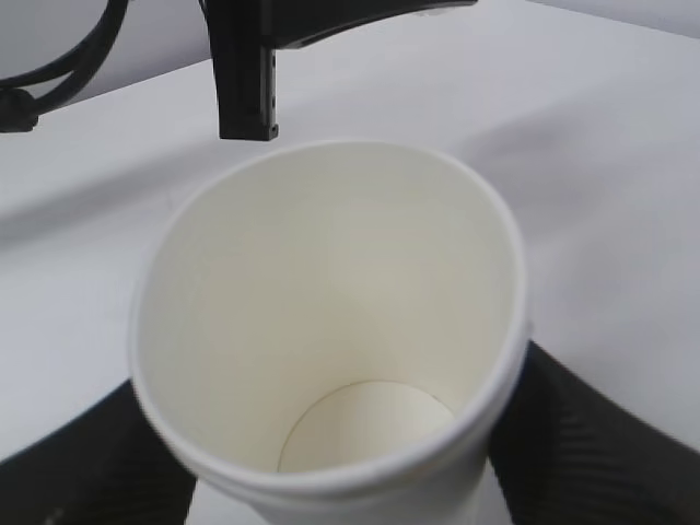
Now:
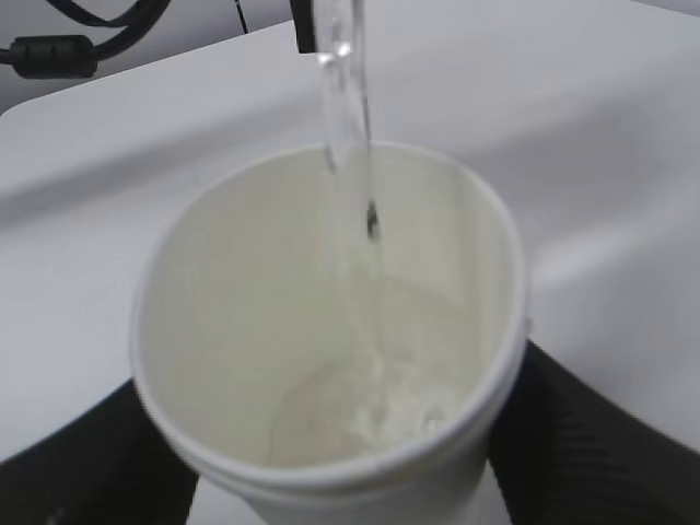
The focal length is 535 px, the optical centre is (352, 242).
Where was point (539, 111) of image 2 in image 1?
[510, 124]
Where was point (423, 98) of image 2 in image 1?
[397, 115]
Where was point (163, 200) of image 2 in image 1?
[139, 224]
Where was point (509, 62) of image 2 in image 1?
[479, 77]
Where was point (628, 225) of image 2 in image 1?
[597, 235]
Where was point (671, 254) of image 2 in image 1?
[639, 262]
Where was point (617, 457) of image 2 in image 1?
on the gripper
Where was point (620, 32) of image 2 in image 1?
[586, 45]
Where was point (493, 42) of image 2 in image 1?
[464, 57]
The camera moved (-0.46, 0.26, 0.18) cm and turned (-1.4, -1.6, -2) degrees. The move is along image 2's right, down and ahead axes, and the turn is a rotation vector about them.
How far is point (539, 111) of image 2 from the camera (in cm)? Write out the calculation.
Same point in image 1: (510, 124)
Lens distortion: small
Without the rotation = (510, 124) rotated by (1.4, 1.6, 2) degrees = (532, 115)
Disparity in x = 532 - 539 = -7 px, too small to triangulate
Depth by eye: about 37.7 cm
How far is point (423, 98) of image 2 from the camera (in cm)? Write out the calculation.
Same point in image 1: (397, 115)
Lens distortion: small
Without the rotation = (397, 115) rotated by (1.4, 1.6, 2) degrees = (417, 103)
Disparity in x = 417 - 423 = -6 px, too small to triangulate
Depth by eye: about 43.3 cm
